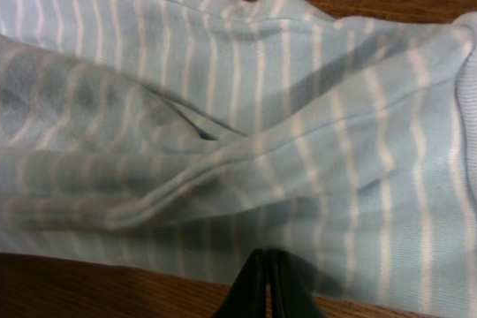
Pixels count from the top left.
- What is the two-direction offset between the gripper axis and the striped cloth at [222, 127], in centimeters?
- 1.8cm left, 3.8cm up
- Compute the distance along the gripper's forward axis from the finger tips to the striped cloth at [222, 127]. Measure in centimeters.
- 2.6cm
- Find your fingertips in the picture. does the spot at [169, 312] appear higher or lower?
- lower
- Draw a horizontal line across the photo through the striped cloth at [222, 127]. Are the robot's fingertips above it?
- no
